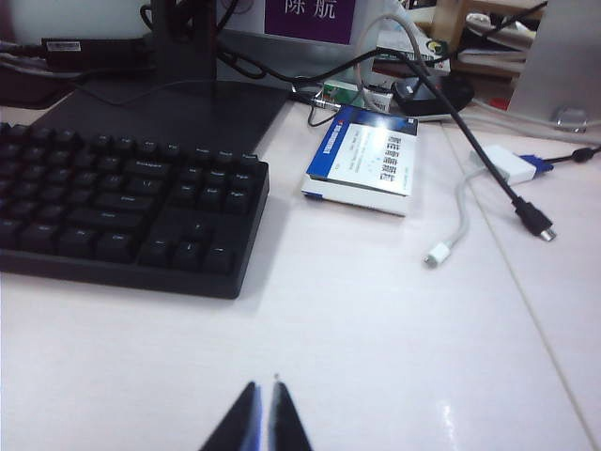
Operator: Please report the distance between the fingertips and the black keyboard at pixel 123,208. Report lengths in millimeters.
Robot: 238 mm
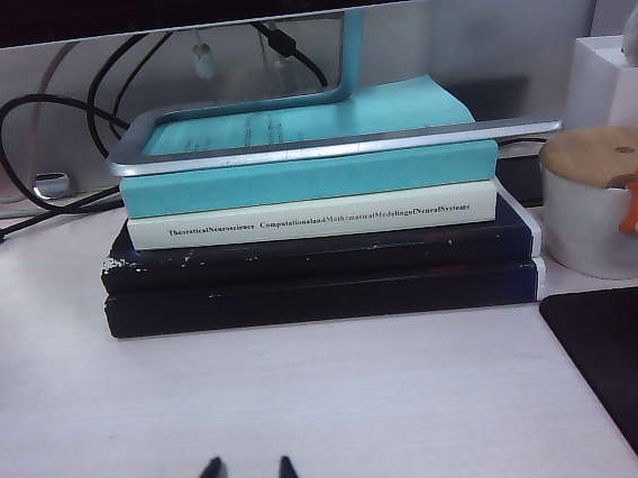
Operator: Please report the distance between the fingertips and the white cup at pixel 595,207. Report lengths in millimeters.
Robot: 325 mm
